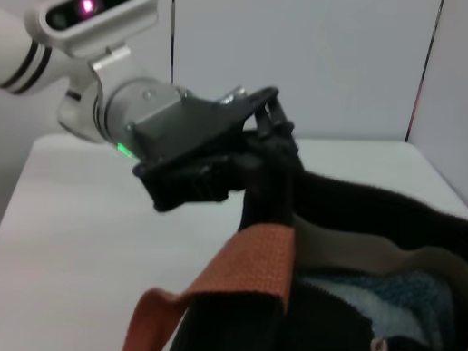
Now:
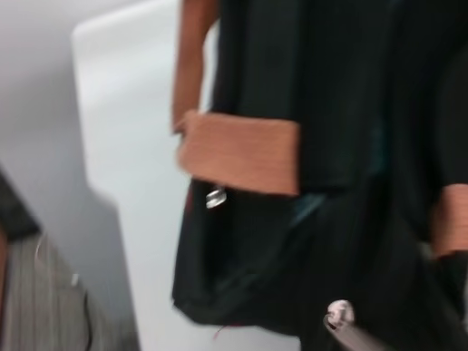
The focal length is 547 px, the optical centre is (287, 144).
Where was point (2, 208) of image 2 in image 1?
out of view
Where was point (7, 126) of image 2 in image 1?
out of view
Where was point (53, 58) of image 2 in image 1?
[7, 156]
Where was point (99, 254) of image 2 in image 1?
out of view
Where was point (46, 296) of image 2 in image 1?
out of view
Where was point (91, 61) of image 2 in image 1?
[36, 184]
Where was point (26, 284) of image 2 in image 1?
out of view
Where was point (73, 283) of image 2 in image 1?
out of view
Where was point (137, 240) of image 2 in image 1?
out of view
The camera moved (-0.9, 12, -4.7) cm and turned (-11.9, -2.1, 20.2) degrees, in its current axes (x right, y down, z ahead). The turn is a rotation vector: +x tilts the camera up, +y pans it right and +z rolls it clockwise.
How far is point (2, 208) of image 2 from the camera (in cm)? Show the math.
Same point in image 1: out of view, so can't triangulate
Depth by eye ~ 158.6 cm
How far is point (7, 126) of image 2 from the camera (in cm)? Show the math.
Same point in image 1: out of view, so can't triangulate
Depth by eye ~ 90.6 cm
